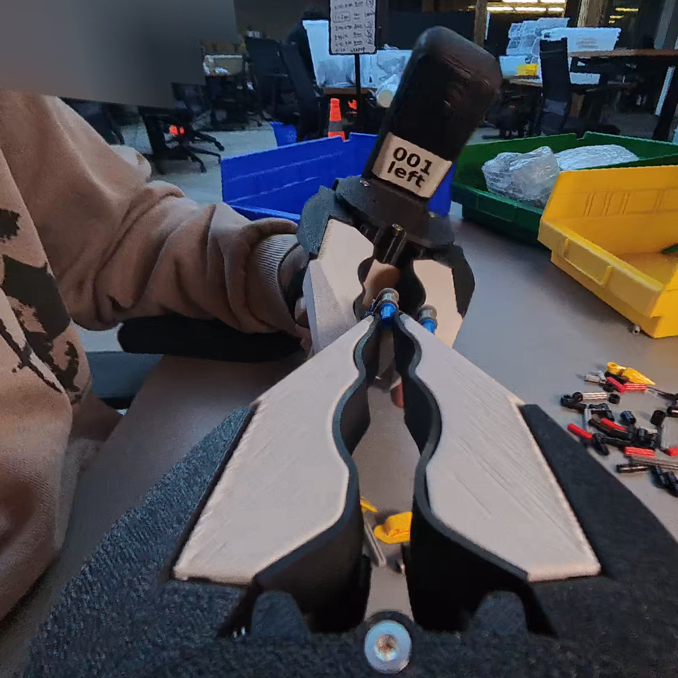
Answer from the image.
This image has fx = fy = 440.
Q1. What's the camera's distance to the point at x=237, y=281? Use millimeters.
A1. around 349 mm

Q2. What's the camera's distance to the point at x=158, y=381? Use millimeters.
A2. around 358 mm

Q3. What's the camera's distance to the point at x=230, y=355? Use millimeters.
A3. around 372 mm

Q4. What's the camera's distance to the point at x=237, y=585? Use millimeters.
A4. around 62 mm

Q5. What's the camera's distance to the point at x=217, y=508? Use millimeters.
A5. around 74 mm

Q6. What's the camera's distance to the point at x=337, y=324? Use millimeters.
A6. around 169 mm

